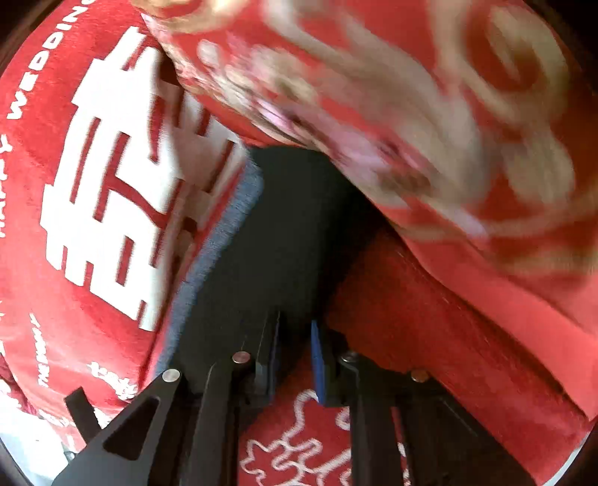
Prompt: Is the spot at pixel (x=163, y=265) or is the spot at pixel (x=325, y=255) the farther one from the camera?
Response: the spot at pixel (x=163, y=265)

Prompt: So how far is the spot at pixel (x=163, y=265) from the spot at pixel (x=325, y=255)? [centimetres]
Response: 19.1 centimetres

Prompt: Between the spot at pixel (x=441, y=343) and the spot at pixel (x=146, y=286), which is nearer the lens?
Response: the spot at pixel (x=441, y=343)

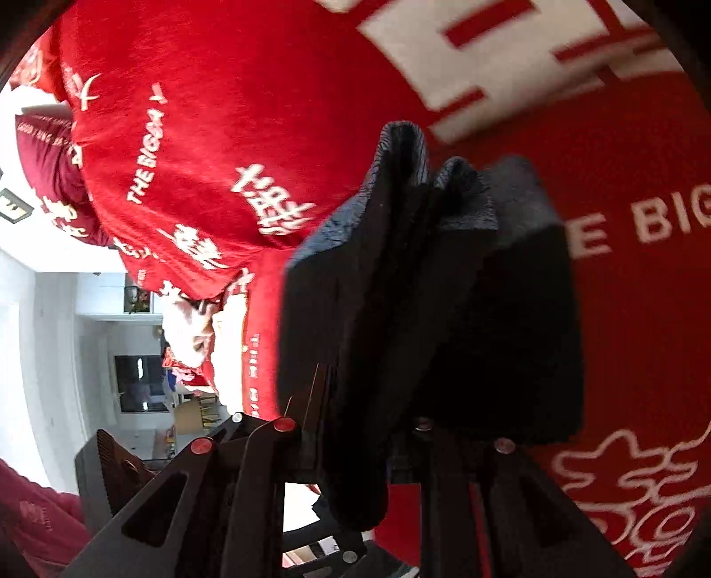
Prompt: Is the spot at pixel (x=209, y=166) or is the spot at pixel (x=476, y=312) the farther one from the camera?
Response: the spot at pixel (x=209, y=166)

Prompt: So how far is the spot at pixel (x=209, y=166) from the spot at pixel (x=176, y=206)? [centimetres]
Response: 16.8 centimetres

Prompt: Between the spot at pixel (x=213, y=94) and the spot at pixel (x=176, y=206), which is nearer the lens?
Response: the spot at pixel (x=213, y=94)

